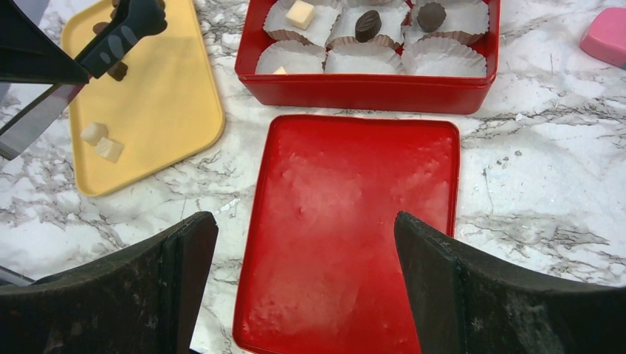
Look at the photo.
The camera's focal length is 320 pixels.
Q1. Of the red box at [385, 92] and the pink eraser at [603, 42], which would the gripper's fingertips have to travel farther to reach?
(A) the pink eraser
(B) the red box
A1. (A)

Q2. To put the pink eraser at [603, 42] where the red lid at [353, 169] is, should it go right or left in the photo?
(A) left
(B) right
A2. (A)

Q3. Compared to the red box at [385, 92], is the red lid at [353, 169] down or up on screen?
(A) up
(B) down
A3. (B)

